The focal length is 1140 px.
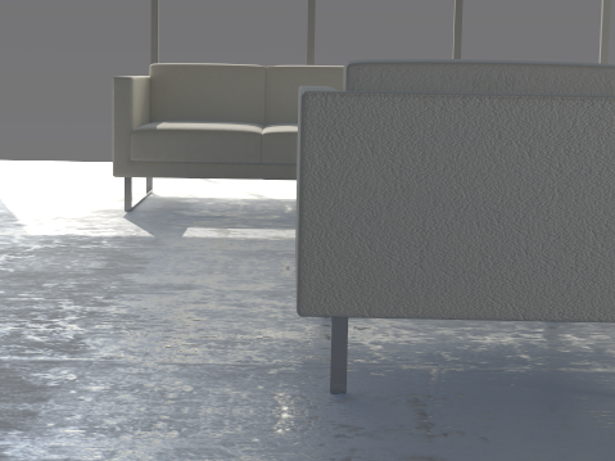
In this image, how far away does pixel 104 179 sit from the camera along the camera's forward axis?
643 centimetres

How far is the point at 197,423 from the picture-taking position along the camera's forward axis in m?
2.06

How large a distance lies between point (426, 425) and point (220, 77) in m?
3.67

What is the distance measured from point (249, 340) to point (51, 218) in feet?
7.40

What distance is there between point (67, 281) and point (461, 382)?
1.43 meters

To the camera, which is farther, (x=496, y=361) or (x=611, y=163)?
(x=496, y=361)

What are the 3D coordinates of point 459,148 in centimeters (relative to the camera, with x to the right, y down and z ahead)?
(29, -16, 218)

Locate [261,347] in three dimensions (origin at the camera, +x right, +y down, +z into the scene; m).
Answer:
(-0.11, 0.27, 2.62)

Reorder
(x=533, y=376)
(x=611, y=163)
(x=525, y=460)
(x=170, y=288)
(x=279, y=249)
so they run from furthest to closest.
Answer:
(x=279, y=249)
(x=170, y=288)
(x=533, y=376)
(x=611, y=163)
(x=525, y=460)

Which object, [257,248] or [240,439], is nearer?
[240,439]

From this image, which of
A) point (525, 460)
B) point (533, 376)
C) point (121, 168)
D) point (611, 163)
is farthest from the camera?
point (121, 168)

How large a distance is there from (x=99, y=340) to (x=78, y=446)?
0.75 m

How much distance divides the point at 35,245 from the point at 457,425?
7.56 feet

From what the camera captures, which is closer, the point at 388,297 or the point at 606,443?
the point at 606,443

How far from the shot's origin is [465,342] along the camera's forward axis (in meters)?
2.72

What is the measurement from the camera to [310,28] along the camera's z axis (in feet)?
24.3

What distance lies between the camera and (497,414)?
216 cm

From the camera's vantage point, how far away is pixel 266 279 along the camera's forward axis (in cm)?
347

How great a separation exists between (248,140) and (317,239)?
9.19 ft

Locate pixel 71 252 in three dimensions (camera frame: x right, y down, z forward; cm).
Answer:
(-81, 7, 388)

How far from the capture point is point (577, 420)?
2130 millimetres

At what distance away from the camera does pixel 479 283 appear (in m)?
2.22

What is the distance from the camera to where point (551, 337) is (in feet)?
9.17
